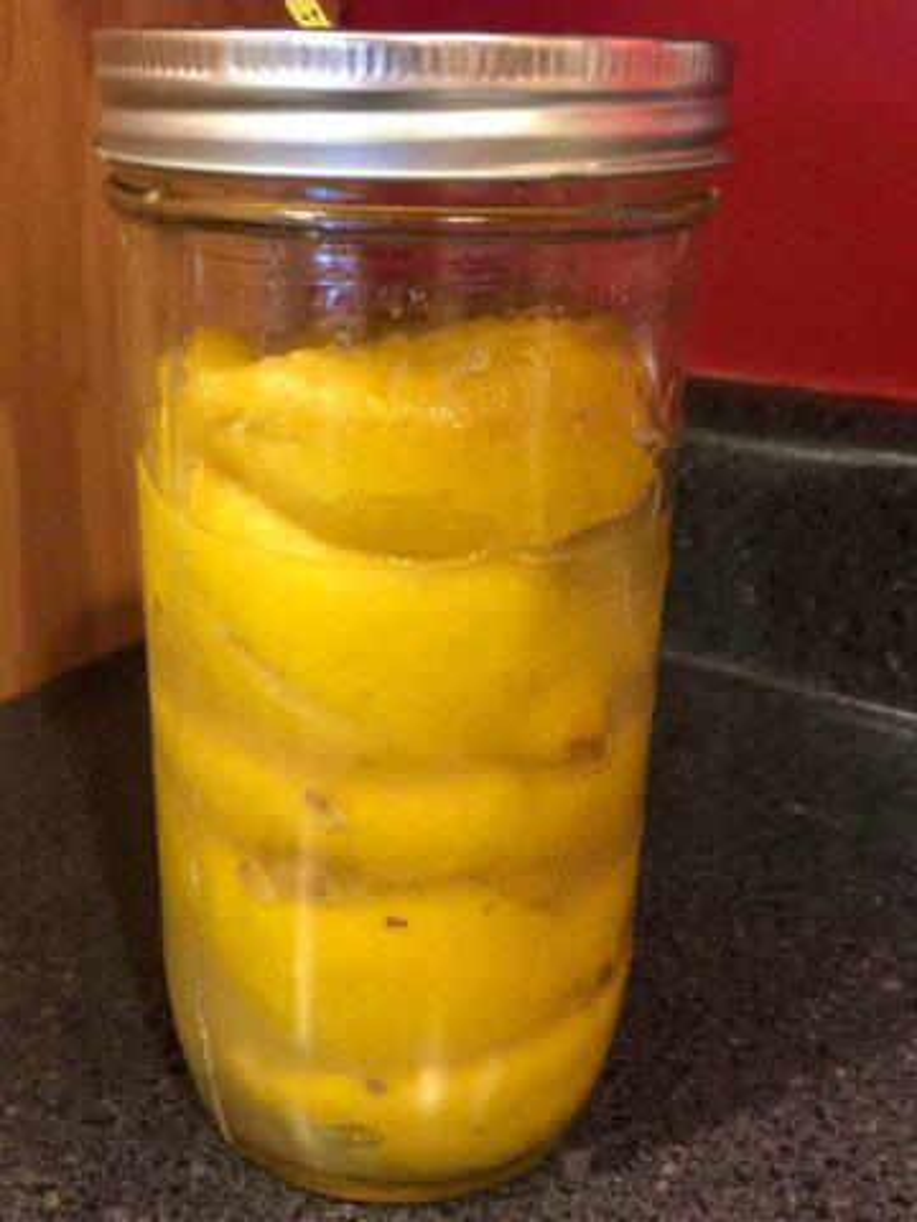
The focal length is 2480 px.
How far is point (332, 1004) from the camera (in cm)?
39.8
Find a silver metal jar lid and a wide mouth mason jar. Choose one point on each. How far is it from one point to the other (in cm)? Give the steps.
Silver metal jar lid: at (411, 103), depth ≈ 34.2 cm
Wide mouth mason jar: at (403, 561), depth ≈ 37.0 cm
Offset across the image ≈ 6.3 cm
Depth offset = 37.0 − 34.2 = 2.8 cm
Straight-line distance = √(offset across the image² + depth offset²) = √(6.3² + 2.8²) = 6.9 cm
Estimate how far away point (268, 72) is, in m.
0.346
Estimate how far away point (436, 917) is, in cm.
39.2
